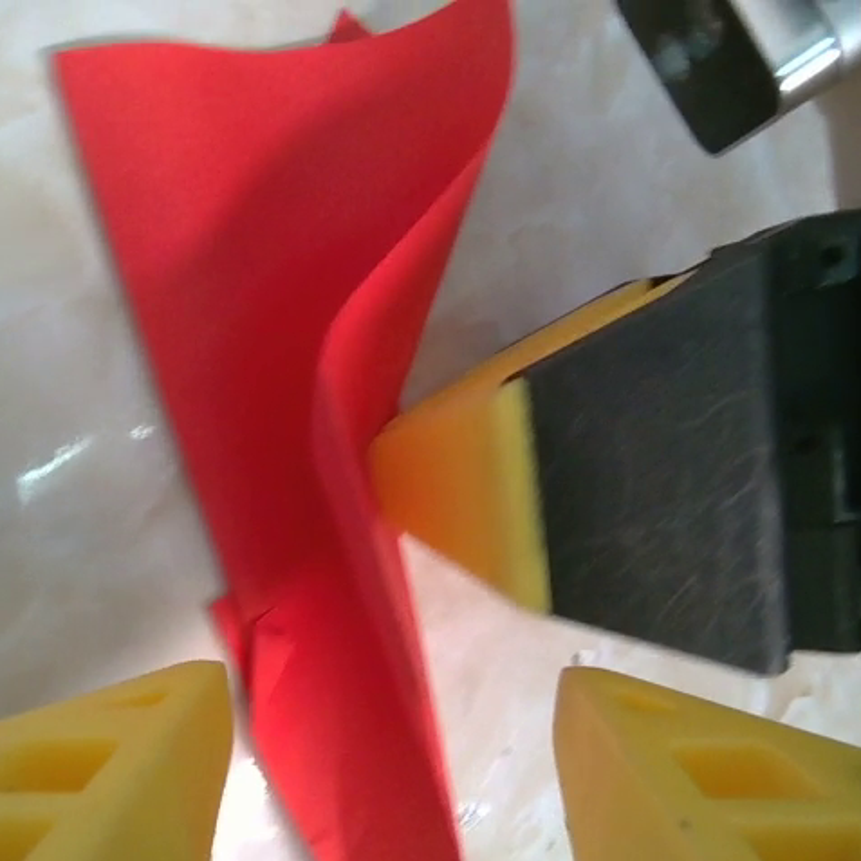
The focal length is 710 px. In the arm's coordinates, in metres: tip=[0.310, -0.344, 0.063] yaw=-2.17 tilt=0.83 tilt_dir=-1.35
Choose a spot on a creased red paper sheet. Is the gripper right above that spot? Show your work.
Creased red paper sheet: pixel (282, 190)
Spot straight below the gripper: (247, 649)
Offset right in the image ≈ 0.004 m
Offset up in the image ≈ 0.089 m
Image right, in the arm's axes = (cos(yaw), sin(yaw)) = (cos(-2.17), sin(-2.17)) = (-0.564, -0.826)
Image up, in the arm's axes = (-sin(yaw), cos(yaw)) = (0.826, -0.564)
Move = offset right * image right + offset up * image up = 0.004 * (-0.564, -0.826) + 0.089 * (0.826, -0.564) = (0.071, -0.053) m
Goal = tip + move = (0.310, -0.344) + (0.071, -0.053) = (0.381, -0.397) m
Distance to move = sqrt(0.071^2 + (-0.053)^2) = 0.089 m
Lined up (within 0.02 m)? 0.089 >= 0.02, so no
